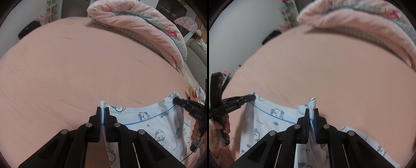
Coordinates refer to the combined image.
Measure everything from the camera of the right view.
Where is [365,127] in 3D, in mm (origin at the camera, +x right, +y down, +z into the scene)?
(122, 91, 135)

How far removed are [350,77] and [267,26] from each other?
6.779 feet

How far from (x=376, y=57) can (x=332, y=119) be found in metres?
0.327

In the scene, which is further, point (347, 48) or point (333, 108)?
point (347, 48)

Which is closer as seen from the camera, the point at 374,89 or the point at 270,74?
the point at 374,89

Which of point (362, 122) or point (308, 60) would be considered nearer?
point (362, 122)

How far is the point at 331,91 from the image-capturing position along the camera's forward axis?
8.17 inches

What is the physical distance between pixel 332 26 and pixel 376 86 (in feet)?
1.316

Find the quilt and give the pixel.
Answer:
(364, 23)

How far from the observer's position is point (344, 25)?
296mm

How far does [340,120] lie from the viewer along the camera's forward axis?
0.529 feet

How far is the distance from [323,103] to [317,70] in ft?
0.382

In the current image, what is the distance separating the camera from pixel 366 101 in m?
0.169

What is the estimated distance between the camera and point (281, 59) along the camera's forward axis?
358 mm

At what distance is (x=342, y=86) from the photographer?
20.9cm

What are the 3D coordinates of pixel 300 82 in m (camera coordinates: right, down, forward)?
(-0.037, -0.018, 0.247)

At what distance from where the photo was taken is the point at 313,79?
0.244 meters

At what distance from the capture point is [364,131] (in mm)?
131
